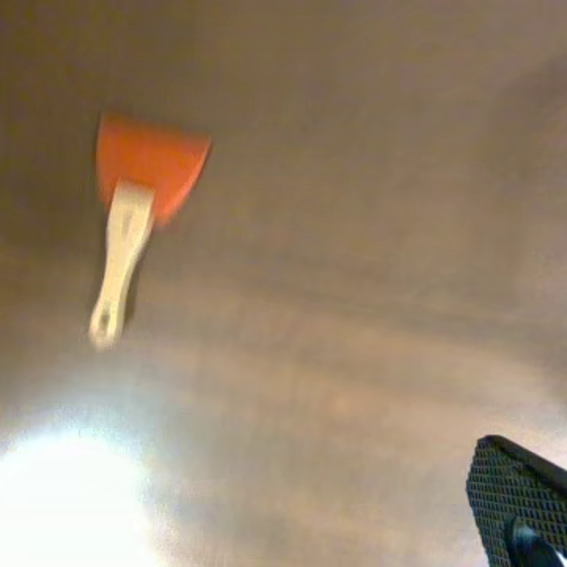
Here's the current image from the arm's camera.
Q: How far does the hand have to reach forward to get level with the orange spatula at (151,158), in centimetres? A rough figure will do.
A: 35
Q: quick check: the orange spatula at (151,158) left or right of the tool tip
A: left
